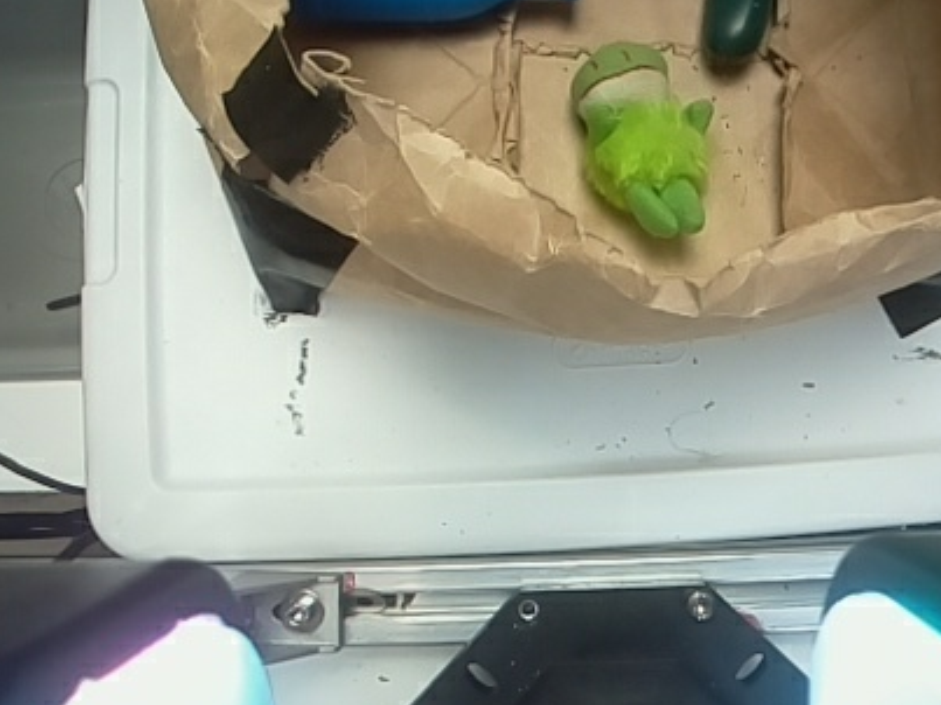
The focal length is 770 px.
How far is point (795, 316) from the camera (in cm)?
17.7
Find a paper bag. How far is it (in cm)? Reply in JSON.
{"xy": [914, 115], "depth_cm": 29.4}
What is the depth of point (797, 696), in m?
0.259
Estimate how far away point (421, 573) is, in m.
0.285
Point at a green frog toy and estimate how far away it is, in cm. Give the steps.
Pixel: (650, 150)
Edge pixels: (589, 140), (706, 140)
Apparent size = 706 − 589 = 117 px
Real size ≈ 4.2 cm
Depth = focal length × real size / apparent size = 770 × 4.2 / 117 = 27.6 cm
